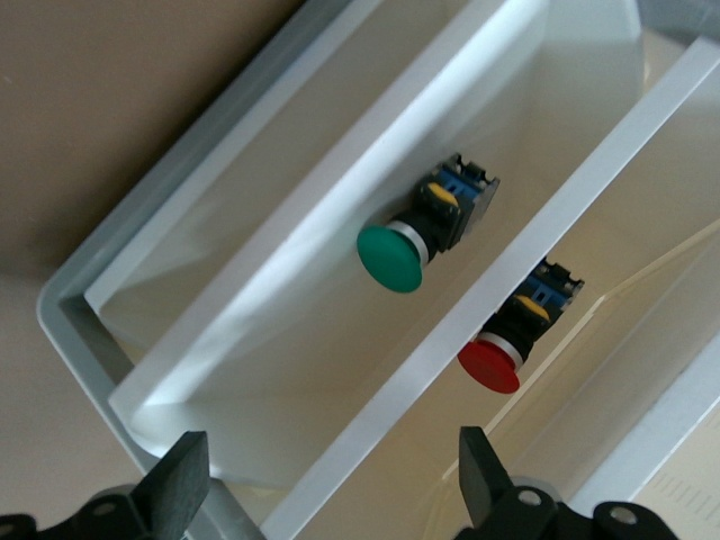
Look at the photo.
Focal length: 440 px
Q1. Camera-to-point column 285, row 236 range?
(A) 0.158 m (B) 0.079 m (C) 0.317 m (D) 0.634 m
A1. A

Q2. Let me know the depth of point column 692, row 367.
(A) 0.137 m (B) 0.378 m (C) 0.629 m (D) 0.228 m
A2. A

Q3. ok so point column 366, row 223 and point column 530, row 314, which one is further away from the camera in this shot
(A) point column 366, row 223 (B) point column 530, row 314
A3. B

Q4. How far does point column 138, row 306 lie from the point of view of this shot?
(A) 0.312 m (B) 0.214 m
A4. B

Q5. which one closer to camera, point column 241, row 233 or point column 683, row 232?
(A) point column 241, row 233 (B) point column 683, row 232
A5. A

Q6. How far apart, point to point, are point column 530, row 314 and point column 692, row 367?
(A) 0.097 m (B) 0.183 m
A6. A

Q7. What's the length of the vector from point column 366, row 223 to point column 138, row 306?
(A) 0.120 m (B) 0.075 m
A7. A

